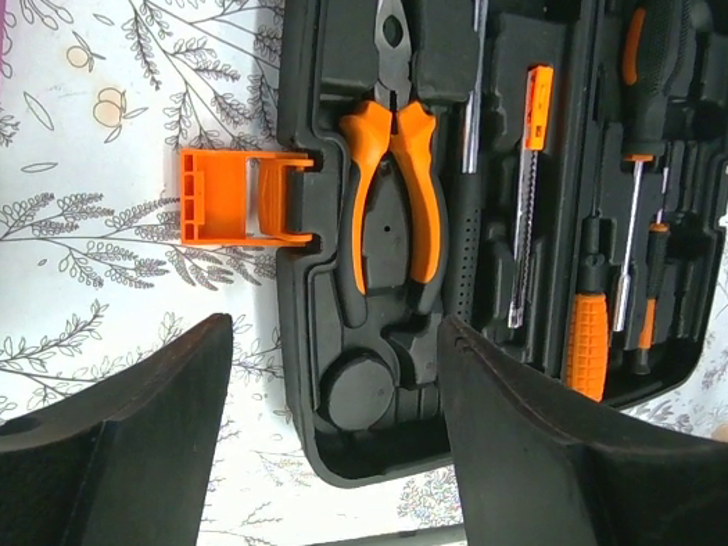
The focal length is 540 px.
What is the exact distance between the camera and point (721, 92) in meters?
0.336

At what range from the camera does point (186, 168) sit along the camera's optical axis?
19.8 centimetres

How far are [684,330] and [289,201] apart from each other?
0.298m

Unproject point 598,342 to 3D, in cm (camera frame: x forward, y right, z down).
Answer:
(30.0, 12.8, 3.8)

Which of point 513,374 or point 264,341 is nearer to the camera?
point 513,374

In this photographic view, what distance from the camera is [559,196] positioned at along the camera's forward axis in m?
0.266

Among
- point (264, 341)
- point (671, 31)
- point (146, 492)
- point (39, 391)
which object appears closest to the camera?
point (146, 492)

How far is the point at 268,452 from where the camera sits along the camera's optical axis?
0.248m

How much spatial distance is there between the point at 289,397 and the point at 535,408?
15.9 centimetres

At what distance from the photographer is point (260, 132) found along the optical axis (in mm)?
216

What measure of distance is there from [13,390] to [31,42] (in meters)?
0.120

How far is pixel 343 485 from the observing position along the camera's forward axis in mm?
232

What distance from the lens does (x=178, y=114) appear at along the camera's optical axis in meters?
0.198

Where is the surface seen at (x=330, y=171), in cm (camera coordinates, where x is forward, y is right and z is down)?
(19.9, -1.2, -3.8)

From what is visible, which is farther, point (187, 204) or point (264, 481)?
point (264, 481)

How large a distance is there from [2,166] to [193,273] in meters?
0.075

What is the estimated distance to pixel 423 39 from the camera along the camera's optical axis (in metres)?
0.216

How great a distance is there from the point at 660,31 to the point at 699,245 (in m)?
0.145

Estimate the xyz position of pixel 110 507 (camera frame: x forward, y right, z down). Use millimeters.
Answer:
(73, -35, 32)

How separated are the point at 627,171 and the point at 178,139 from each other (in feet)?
0.806

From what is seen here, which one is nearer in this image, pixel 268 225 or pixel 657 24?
pixel 268 225

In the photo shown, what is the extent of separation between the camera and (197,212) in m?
0.199

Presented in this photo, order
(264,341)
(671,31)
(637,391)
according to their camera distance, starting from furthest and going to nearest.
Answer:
1. (637,391)
2. (671,31)
3. (264,341)
